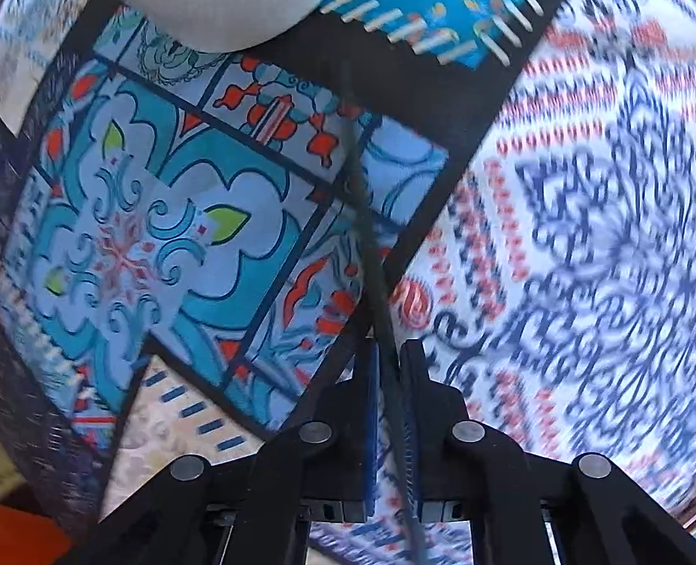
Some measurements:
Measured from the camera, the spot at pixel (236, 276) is 0.140 metres away.
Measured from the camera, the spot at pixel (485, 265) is 0.120 metres away.
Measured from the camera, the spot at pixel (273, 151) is 0.134 metres away.
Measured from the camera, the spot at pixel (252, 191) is 0.136 metres away.
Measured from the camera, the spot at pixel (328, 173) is 0.130 metres away.
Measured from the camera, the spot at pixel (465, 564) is 0.126 metres away.
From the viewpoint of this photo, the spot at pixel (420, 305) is 0.125 metres away.
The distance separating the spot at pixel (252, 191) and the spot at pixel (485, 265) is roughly 0.082 metres.
